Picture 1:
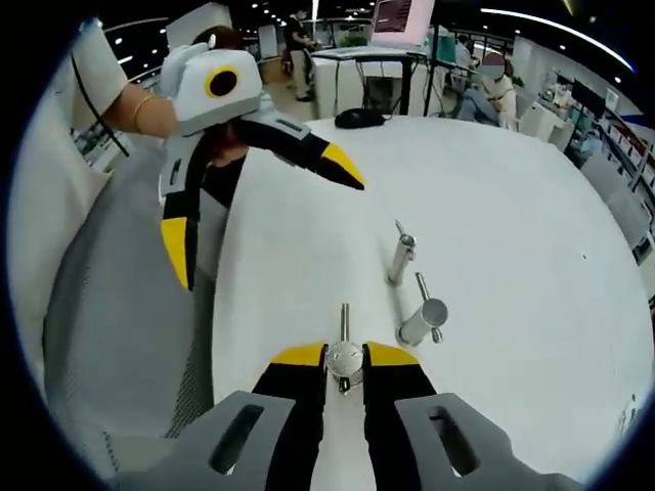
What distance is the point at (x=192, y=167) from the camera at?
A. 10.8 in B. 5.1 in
B
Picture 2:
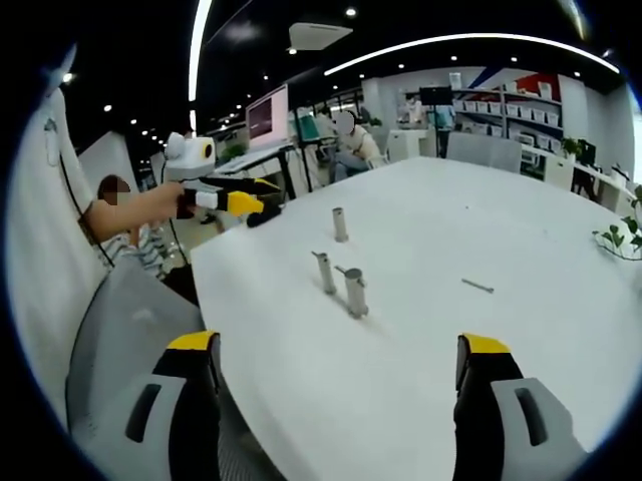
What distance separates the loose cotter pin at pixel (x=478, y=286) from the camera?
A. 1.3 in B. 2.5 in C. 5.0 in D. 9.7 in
D
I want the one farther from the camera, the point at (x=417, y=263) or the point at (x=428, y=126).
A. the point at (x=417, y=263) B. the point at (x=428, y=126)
B
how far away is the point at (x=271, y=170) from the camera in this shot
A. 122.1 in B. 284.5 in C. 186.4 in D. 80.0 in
D
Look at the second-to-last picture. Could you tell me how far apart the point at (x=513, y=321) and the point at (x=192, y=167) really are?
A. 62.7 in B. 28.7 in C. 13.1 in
C
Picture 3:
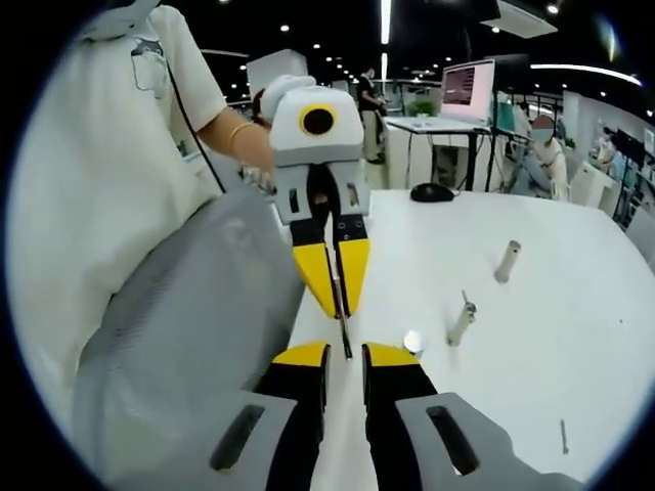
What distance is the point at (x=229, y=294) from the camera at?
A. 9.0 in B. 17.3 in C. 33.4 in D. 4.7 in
A
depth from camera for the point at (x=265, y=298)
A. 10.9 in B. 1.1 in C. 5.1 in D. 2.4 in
A
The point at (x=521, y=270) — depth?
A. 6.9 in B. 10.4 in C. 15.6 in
B
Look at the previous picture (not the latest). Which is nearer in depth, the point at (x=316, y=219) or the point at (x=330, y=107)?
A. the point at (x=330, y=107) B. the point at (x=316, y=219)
B
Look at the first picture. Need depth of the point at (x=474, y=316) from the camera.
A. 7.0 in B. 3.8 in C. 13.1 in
A
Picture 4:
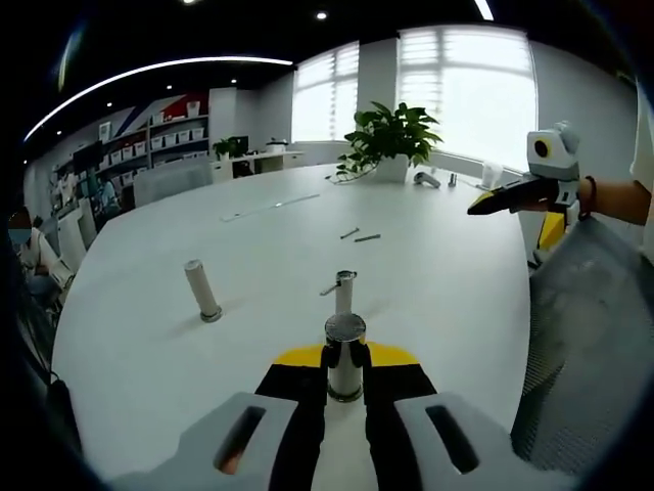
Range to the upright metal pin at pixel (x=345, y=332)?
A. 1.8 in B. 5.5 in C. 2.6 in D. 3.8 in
D
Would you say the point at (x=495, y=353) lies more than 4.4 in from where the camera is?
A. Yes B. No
A
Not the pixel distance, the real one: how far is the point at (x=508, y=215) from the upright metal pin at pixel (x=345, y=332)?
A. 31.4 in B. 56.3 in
A
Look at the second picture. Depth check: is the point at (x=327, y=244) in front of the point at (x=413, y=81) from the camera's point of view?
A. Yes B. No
A
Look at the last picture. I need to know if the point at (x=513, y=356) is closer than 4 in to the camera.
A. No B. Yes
A
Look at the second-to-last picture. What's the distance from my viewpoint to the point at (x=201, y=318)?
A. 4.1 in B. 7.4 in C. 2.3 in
B
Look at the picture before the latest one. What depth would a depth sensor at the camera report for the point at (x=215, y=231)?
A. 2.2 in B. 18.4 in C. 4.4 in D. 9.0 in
D
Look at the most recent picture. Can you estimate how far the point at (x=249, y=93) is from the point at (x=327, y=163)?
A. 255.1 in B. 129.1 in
B
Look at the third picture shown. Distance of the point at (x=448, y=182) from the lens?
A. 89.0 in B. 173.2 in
A
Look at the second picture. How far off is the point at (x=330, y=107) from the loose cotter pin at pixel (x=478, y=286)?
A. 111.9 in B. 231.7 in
B
